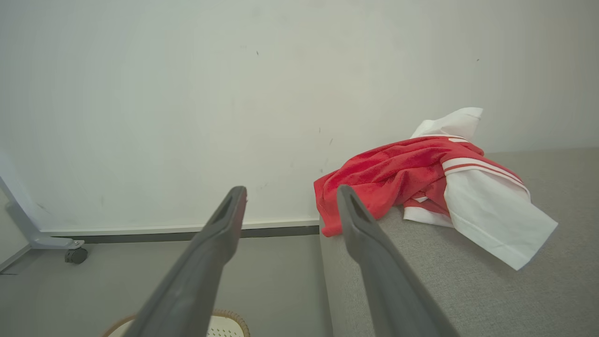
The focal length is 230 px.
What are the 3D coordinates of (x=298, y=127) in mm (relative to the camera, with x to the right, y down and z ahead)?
(-6, -165, 647)

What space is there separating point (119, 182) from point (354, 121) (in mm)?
778

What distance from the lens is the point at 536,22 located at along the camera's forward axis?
511 mm

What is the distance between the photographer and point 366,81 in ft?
1.93

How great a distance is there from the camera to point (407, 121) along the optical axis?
2.087 feet

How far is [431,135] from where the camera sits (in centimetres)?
38.7

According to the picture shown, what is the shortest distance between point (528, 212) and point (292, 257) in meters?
0.62

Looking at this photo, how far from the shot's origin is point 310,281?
0.67m

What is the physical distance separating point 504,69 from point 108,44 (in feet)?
3.33

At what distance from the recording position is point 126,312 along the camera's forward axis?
606 millimetres

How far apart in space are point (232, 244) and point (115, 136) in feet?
2.62

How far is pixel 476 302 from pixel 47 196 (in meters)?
1.22

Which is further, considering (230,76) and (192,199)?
(192,199)

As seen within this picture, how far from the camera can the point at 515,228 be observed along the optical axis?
0.23 meters

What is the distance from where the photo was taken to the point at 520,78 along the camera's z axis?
57.4cm

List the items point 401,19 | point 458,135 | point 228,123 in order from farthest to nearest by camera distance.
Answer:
point 228,123 → point 401,19 → point 458,135

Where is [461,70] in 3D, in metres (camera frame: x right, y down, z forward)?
(0.413, -0.295, 0.571)

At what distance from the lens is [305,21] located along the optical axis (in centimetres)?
52.8

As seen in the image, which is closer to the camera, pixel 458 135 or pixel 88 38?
pixel 458 135

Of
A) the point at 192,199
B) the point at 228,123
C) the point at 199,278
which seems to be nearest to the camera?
the point at 199,278

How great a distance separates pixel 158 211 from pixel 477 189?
0.88 m

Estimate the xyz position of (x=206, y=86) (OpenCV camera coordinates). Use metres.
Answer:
(-0.252, -0.263, 0.600)

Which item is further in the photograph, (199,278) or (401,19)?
(401,19)
